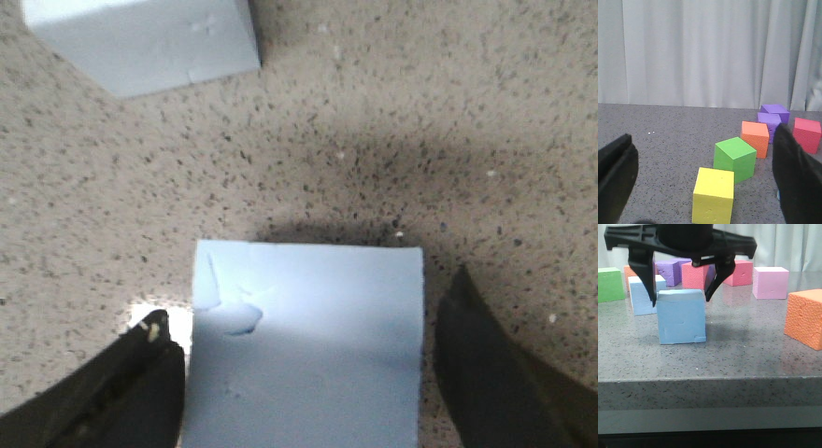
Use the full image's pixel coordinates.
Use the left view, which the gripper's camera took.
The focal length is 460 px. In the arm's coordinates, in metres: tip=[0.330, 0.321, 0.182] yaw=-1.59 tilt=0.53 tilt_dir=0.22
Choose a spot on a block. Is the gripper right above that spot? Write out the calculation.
Block: at (318, 393)
Going straight down, the gripper lands at: (307, 338)
Offset right in the image ≈ 0.003 m
Offset up in the image ≈ -0.012 m
Image right, in the arm's axes = (cos(yaw), sin(yaw)) = (cos(-1.59), sin(-1.59)) = (-0.019, -1.000)
Image up, in the arm's axes = (-sin(yaw), cos(yaw)) = (1.000, -0.019)
Move = offset right * image right + offset up * image up = 0.003 * (-0.019, -1.000) + (-0.012) * (1.000, -0.019) = (-0.012, -0.003) m
Goal = tip + move = (0.330, 0.321) + (-0.012, -0.003) = (0.318, 0.318) m
Distance to move = sqrt((-0.012)^2 + (-0.003)^2) = 0.012 m
Lined up (within 0.02 m)? 0.012 < 0.02, so yes
